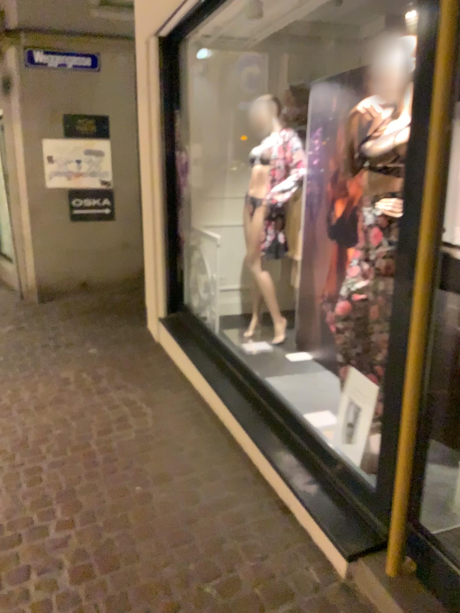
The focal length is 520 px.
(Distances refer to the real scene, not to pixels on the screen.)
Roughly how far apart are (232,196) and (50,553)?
308cm

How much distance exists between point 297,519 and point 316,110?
2457 mm

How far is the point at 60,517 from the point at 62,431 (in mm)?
847

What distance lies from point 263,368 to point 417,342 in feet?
6.64

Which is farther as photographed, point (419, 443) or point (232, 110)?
point (232, 110)

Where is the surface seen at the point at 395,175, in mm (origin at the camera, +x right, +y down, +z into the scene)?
(666, -501, 2066)

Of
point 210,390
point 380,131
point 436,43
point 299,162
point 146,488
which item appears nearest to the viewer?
point 436,43

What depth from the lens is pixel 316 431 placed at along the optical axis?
91.7 inches

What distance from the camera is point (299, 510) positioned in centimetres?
209

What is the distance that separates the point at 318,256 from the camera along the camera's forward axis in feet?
11.3

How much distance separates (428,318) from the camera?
4.61 ft

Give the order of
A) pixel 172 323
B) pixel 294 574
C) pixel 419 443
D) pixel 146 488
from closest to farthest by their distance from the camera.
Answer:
1. pixel 419 443
2. pixel 294 574
3. pixel 146 488
4. pixel 172 323

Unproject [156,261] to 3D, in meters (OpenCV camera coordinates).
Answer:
(-0.65, -0.34, 4.56)

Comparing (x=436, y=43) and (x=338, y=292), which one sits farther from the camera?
(x=338, y=292)

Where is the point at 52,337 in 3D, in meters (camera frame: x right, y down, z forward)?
(-1.66, 0.36, 4.87)

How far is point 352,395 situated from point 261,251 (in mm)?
1673

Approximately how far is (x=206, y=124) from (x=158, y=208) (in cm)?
81

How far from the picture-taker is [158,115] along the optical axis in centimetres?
421

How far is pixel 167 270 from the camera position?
4508 mm

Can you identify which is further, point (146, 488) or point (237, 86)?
point (237, 86)

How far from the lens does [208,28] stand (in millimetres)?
3795

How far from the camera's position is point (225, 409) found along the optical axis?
3000mm

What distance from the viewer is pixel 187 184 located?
165 inches
